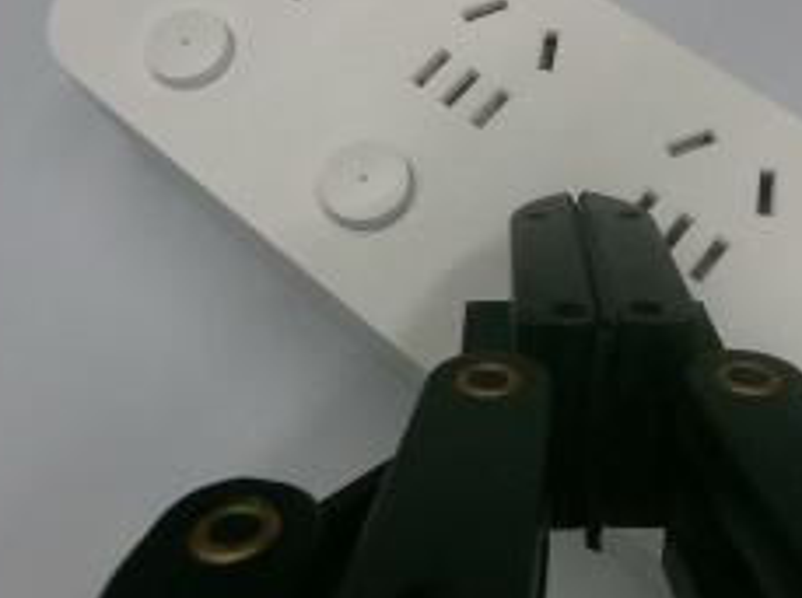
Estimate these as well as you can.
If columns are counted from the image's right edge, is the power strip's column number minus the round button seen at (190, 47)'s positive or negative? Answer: negative
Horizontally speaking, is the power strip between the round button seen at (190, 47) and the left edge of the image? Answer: no
